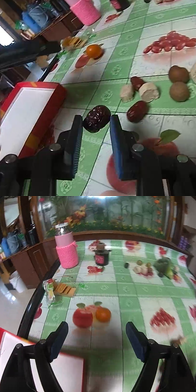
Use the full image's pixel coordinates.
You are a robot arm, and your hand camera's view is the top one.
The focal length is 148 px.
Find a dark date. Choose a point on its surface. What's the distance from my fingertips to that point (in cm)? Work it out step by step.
Where the fingertips would meet: pixel (96, 123), depth: about 12.9 cm
Dark date: pixel (96, 118), depth: about 11.7 cm
Forward = object depth - fingertip depth = 11.7 - 12.9 = -1.2 cm
Right of the fingertips: about 0.0 cm
Down from the fingertips: about -0.7 cm
Straight-line distance = sqrt(forward^2 + right^2 + down^2) = sqrt((-1.2)^2 + 0.0^2 + (-0.7)^2) = 1.4 cm
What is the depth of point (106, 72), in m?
0.266
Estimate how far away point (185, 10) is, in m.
0.240
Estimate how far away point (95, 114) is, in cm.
12.1
